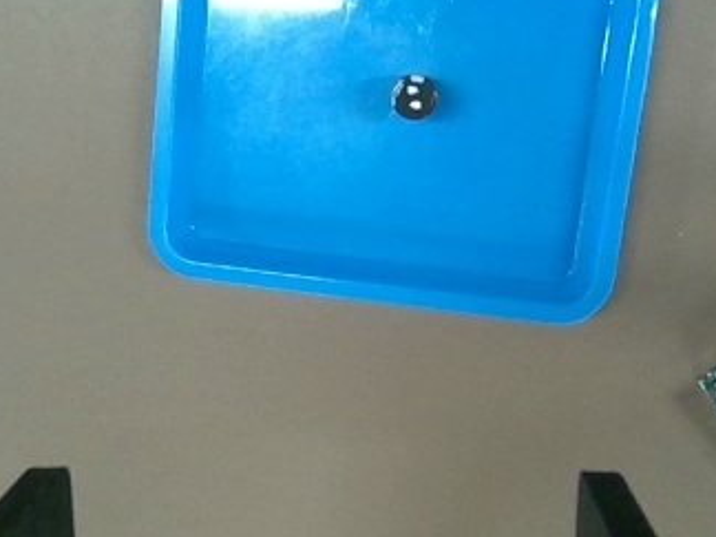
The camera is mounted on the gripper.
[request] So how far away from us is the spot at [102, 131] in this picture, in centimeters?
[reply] approx. 63.4 centimeters
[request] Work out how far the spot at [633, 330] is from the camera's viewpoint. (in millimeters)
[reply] approx. 640 millimeters
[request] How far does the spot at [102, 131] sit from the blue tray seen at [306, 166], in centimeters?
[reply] approx. 15.4 centimeters
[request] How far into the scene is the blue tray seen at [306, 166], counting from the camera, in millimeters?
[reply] approx. 627 millimeters
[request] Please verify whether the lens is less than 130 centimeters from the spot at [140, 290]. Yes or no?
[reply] yes
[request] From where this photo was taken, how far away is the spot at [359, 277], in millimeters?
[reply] approx. 625 millimeters
